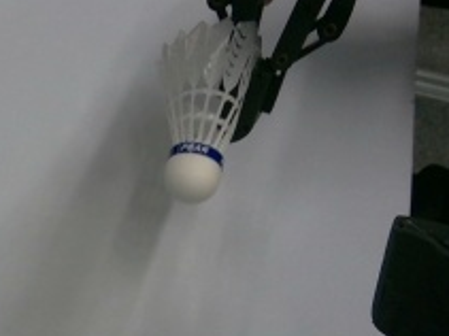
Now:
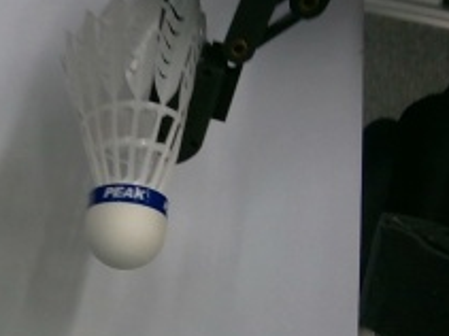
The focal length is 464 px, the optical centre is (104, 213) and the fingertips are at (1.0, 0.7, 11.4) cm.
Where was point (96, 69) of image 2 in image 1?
[183, 68]
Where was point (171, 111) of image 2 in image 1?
[231, 98]
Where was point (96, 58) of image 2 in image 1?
[184, 61]
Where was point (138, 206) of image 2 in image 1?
[204, 156]
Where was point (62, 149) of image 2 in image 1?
[145, 143]
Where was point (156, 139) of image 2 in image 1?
[219, 115]
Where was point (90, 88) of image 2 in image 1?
[177, 81]
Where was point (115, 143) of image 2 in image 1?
[192, 116]
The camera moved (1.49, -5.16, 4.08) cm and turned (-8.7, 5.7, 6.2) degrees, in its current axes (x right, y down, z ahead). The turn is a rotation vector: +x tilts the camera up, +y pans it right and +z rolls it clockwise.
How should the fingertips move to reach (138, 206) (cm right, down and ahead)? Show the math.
In image 1: (204, 156)
Lens distortion: small
Corrected for the turn = (204, 156) rotated by (8.7, -5.7, -6.2) degrees = (148, 76)
Disparity in y = 76 - 206 = -130 px
Pixels from centre = 76 - 213 = -137 px
Depth = (focal length * move down - pixels from centre * move ahead) / disparity = (464 * (-5.16) - (-137) * 4.08) / (-130) = (-2394.24 - (-558.96)) / (-130) = -1835.28 / (-130) = 14.1 cm
Right of the camera = (x - centre x) * depth / focal length = (138 - 104) * 14.1 / 464 = 1.0 cm
Down from the camera = (y - centre y) * depth / focal length = (206 - 213) * 14.1 / 464 = -0.2 cm
From the fingertips = (right, down, depth) - fingertips = (1.0, -0.2, 14.1) - (1.0, 0.7, 11.4) = (0.0, -0.9, 2.7) cm
Between the fingers? no
